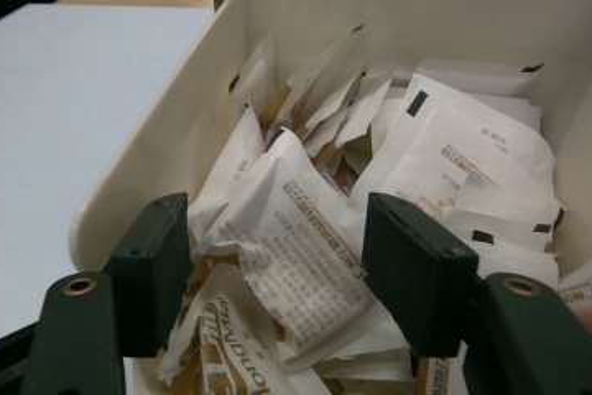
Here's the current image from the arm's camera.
What's the end-to-end length of the white paper packet near column 490, row 78?
roughly 4.4 centimeters
I'm about to grab the white paper packet near column 490, row 78. How wide is it?
roughly 1.1 centimeters
